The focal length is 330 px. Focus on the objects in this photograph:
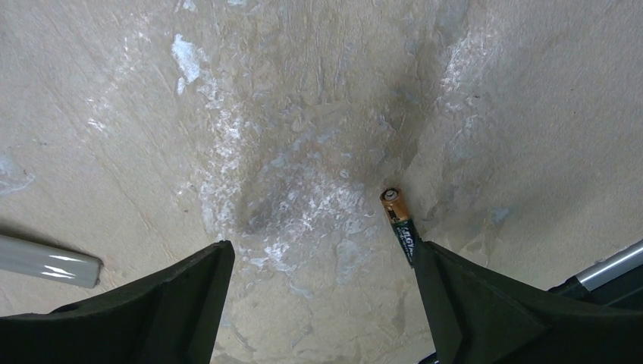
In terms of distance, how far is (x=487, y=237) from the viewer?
16.0 cm

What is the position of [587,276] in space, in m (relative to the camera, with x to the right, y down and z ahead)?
(0.135, 0.047, 0.169)

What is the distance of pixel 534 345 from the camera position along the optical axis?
0.212 feet

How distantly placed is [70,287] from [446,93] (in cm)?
22.4

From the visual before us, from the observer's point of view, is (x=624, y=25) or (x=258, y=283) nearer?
(x=624, y=25)

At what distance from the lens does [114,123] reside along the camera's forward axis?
5.40 inches

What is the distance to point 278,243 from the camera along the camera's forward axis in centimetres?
16.6

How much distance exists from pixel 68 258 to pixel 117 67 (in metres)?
0.11

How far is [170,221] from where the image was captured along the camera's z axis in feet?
0.53

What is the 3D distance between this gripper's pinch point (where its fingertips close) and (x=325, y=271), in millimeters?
32

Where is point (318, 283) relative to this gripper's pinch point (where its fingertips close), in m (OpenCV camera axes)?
(-0.003, 0.026, 0.030)

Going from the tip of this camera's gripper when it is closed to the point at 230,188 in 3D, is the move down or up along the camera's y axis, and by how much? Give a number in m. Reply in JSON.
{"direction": "up", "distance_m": 0.025}

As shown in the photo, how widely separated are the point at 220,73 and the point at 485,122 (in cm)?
10.6

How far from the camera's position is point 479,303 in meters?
0.09

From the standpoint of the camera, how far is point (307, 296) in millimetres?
184

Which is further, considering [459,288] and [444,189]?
[444,189]

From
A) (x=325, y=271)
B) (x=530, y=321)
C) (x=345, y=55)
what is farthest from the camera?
(x=325, y=271)

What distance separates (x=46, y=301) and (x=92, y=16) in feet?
0.56

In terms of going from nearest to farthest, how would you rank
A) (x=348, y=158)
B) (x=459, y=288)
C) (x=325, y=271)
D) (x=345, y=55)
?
(x=459, y=288), (x=345, y=55), (x=348, y=158), (x=325, y=271)

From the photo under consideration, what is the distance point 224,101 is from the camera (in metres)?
0.13

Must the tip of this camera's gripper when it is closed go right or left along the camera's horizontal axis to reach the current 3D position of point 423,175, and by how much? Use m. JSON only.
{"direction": "right", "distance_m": 0.044}

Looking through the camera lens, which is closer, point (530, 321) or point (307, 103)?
point (530, 321)

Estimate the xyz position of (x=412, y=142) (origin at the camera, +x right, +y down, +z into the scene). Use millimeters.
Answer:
(35, -18, 137)

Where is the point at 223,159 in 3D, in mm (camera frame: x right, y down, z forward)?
(-46, -12, 144)

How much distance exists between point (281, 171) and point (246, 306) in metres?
0.09

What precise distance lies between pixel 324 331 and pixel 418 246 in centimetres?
9.1

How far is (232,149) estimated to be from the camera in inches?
5.55
